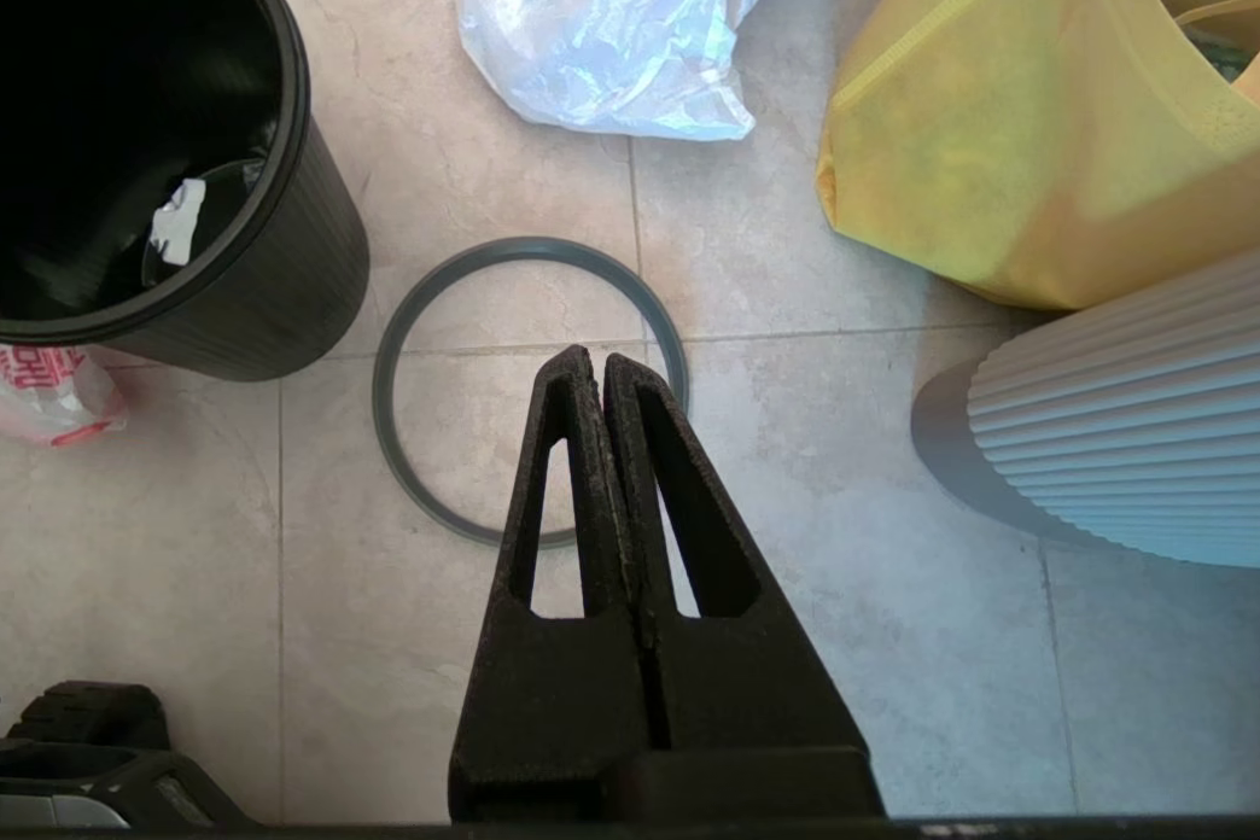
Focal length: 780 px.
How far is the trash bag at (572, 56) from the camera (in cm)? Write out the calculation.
True span ~ 20.8 cm
Edges: (471, 56), (731, 56)
Apparent span = 731 - 471 = 260 px
Depth = focal length * true span / apparent span = 780 * 20.8 / 260 = 62.4 cm
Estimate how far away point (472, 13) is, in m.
0.617
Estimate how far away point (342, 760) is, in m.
0.598
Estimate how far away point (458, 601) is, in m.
0.613
